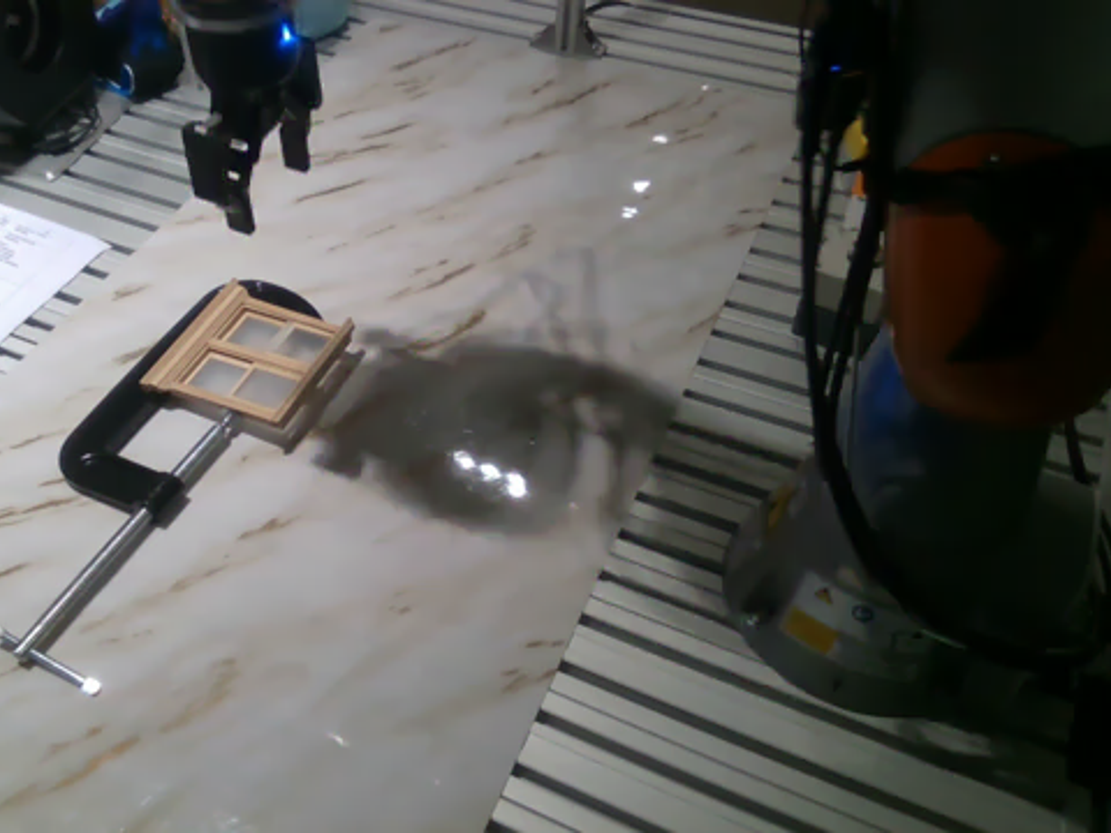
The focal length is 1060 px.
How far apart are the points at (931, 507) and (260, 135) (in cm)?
51.1
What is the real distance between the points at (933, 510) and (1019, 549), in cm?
6.4
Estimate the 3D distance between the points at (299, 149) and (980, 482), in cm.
53.9
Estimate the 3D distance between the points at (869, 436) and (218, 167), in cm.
46.8
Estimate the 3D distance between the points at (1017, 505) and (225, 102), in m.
0.573
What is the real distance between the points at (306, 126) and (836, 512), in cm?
47.9
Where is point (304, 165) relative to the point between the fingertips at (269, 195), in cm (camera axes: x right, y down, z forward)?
2.6, -2.7, 1.3
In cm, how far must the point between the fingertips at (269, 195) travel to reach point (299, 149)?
4.4
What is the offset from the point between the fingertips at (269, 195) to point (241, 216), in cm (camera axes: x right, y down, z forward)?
-1.6, 2.4, -4.1
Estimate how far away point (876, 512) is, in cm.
67.7
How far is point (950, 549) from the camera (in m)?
0.663
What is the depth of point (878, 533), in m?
0.680
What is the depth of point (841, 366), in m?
0.721
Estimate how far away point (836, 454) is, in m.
0.698
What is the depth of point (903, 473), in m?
0.669
